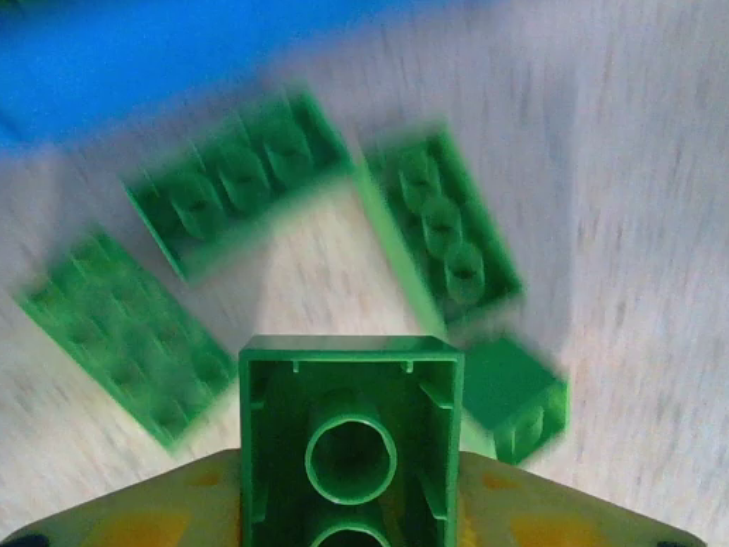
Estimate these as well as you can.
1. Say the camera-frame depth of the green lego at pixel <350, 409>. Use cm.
The depth is 8.0 cm.
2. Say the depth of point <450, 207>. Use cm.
The depth is 17.8 cm.
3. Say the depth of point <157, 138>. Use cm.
The depth is 18.2 cm.
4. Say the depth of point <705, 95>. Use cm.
The depth is 23.2 cm.
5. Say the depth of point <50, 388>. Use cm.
The depth is 16.4 cm.
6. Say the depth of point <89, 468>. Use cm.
The depth is 16.3 cm.
